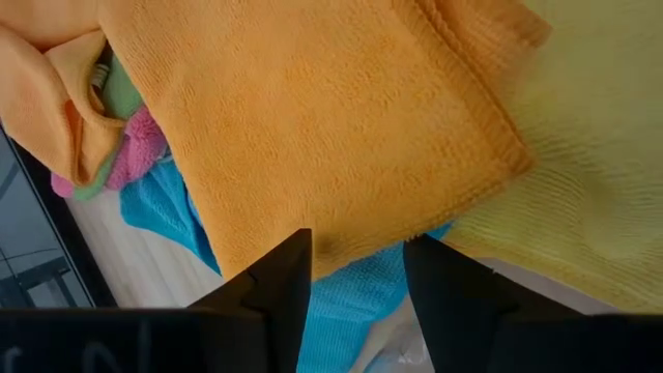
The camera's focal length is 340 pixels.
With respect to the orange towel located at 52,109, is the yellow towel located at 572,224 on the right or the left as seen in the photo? right
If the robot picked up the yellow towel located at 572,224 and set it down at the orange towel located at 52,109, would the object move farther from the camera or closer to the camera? farther
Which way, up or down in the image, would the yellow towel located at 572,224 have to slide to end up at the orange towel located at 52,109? up
